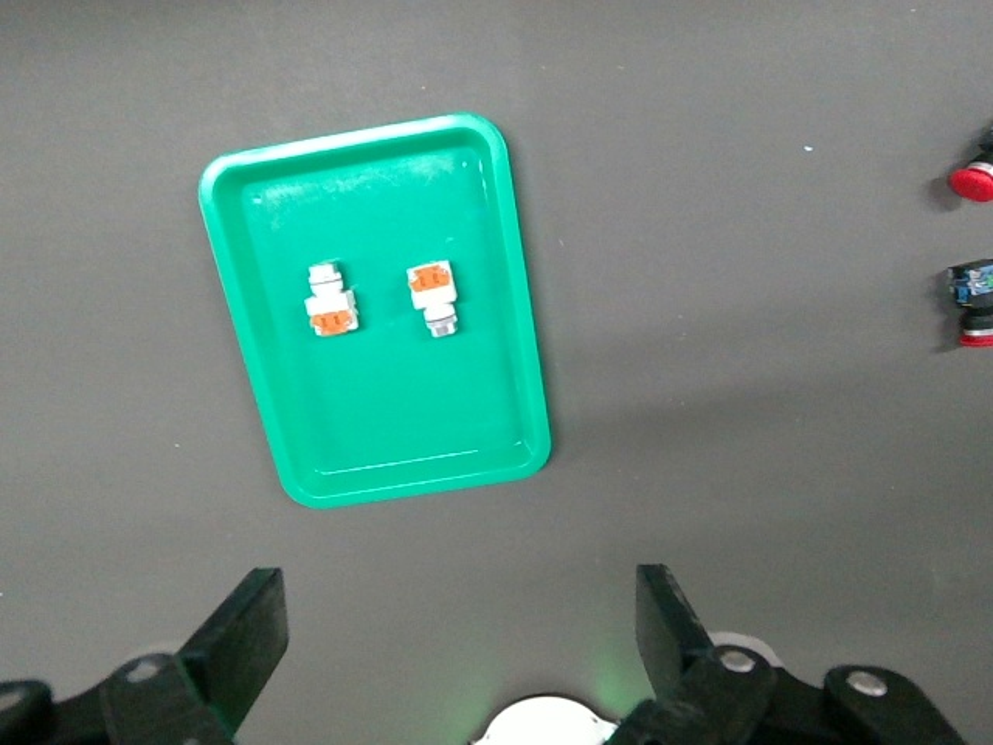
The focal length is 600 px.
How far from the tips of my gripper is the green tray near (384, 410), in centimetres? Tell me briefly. Looks like 43.7 cm.
